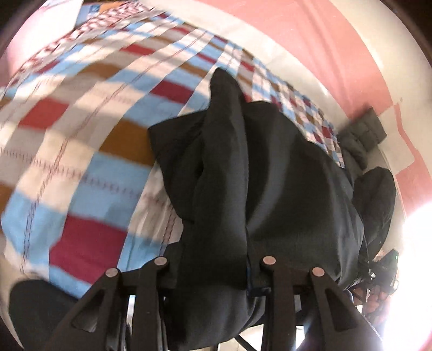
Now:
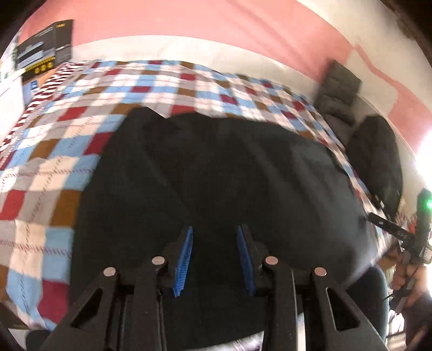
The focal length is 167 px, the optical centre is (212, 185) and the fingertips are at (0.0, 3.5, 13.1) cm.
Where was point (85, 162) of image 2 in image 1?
[152, 101]
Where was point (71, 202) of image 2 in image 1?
[132, 134]
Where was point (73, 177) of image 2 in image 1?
[136, 110]
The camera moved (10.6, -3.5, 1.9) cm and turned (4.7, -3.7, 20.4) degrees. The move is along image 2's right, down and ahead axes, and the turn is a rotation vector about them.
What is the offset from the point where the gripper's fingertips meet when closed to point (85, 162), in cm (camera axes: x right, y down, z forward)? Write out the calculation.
In image 1: (152, 101)
Lens distortion: too large to triangulate
Estimated depth ≈ 23.1 cm
Right of the camera ≈ -22.7 cm
Down from the camera ≈ -4.2 cm
Offset = (right, down, depth) - fingertips = (-22.7, -4.2, 23.1) - (0.0, 3.5, 13.1) = (-22.7, -7.7, 10.0) cm
Between the fingers? no
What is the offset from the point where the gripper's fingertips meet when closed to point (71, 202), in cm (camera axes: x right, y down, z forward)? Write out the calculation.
In image 1: (132, 134)
Lens distortion: too large to triangulate
Estimated depth ≈ 18.0 cm
Right of the camera ≈ -21.1 cm
Down from the camera ≈ 2.5 cm
Offset = (right, down, depth) - fingertips = (-21.1, 2.5, 18.0) - (0.0, 3.5, 13.1) = (-21.1, -1.0, 4.9) cm
Between the fingers? no
